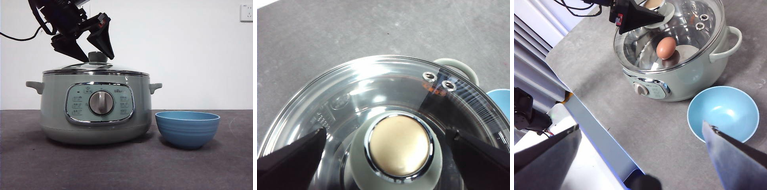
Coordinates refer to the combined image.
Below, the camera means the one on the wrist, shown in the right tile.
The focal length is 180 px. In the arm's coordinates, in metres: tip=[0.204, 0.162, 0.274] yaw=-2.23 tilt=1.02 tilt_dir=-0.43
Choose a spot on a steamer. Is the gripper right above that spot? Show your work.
Steamer: pixel (692, 79)
Going straight down, the gripper lands at: (689, 183)
Offset right in the picture ~ 0.041 m
Offset up in the picture ~ 0.168 m
Picture right, in the arm's axes = (cos(yaw), sin(yaw)) = (cos(-2.23), sin(-2.23)) = (-0.612, -0.790)
Picture up, in the arm's axes = (-sin(yaw), cos(yaw)) = (0.790, -0.612)
Move = offset right * picture right + offset up * picture up = 0.041 * (-0.612, -0.790) + 0.168 * (0.790, -0.612) = (0.108, -0.135) m
New position = tip + move = (0.204, 0.162) + (0.108, -0.135) = (0.312, 0.027) m
Distance to move = sqrt(0.108**2 + (-0.135)**2) = 0.173 m
Lined up (within 0.02 m)? 0.173 >= 0.02, so no
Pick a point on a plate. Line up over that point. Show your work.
Plate: pixel (723, 113)
Going straight down, the gripper lands at: (689, 183)
Offset right in the picture ~ 0.089 m
Offset up in the picture ~ 0.126 m
Picture right, in the arm's axes = (cos(yaw), sin(yaw)) = (cos(-2.23), sin(-2.23)) = (-0.612, -0.790)
Picture up, in the arm's axes = (-sin(yaw), cos(yaw)) = (0.790, -0.612)
Move = offset right * picture right + offset up * picture up = 0.089 * (-0.612, -0.790) + 0.126 * (0.790, -0.612) = (0.045, -0.147) m
New position = tip + move = (0.204, 0.162) + (0.045, -0.147) = (0.249, 0.015) m
Distance to move = sqrt(0.045**2 + (-0.147)**2) = 0.154 m
Already lined up (within 0.02 m)? 0.154 >= 0.02, so no
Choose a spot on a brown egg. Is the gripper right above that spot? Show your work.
Brown egg: pixel (666, 47)
Going straight down, the gripper lands at: (689, 183)
Offset right in the picture ~ -0.005 m
Offset up in the picture ~ 0.276 m
Picture right, in the arm's axes = (cos(yaw), sin(yaw)) = (cos(-2.23), sin(-2.23)) = (-0.612, -0.790)
Picture up, in the arm's axes = (-sin(yaw), cos(yaw)) = (0.790, -0.612)
Move = offset right * picture right + offset up * picture up = -0.005 * (-0.612, -0.790) + 0.276 * (0.790, -0.612) = (0.221, -0.165) m
New position = tip + move = (0.204, 0.162) + (0.221, -0.165) = (0.425, -0.003) m
Distance to move = sqrt(0.221**2 + (-0.165)**2) = 0.276 m
Lined up (within 0.02 m)? 0.276 >= 0.02, so no
